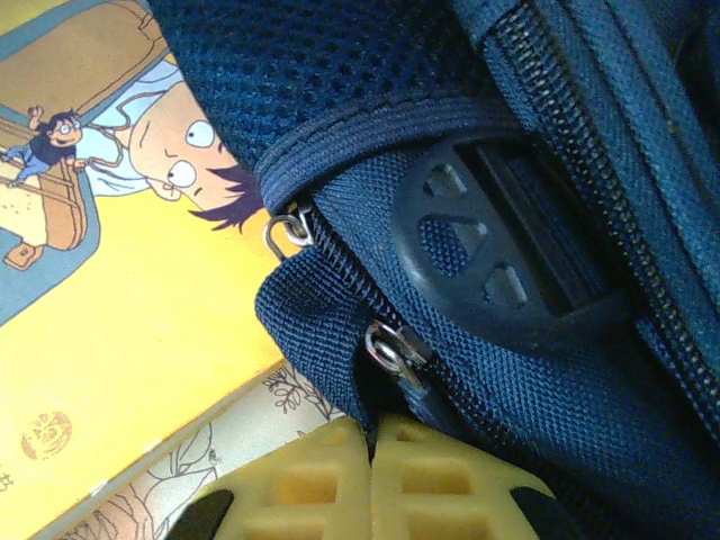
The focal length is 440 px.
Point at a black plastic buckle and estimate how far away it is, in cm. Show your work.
Pixel: (533, 289)
Endpoints: (441, 142), (553, 350)
Size in pixels = √((553 - 441)² + (350 - 142)²) = 236 px
Actual size ≈ 3.4 cm
Distance from the camera = focal length · actual size / size in pixels = 440 · 3.4 / 236 = 6.3 cm
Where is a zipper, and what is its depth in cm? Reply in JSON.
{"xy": [525, 42], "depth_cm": 6.2}
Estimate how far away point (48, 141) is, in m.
0.105
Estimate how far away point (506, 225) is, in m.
0.064
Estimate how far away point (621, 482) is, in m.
0.065
